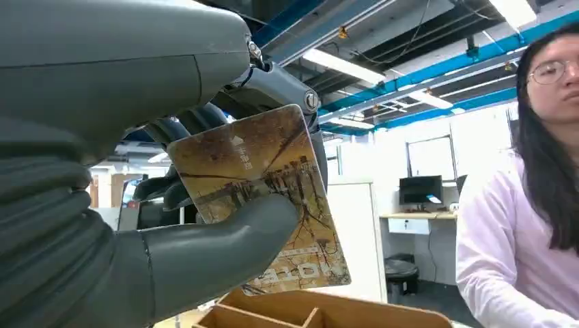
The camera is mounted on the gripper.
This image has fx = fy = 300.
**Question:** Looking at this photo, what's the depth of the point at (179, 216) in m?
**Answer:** 0.982

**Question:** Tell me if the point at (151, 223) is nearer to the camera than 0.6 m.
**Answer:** no

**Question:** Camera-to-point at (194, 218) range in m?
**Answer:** 0.997

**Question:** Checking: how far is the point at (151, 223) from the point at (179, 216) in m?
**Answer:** 0.169

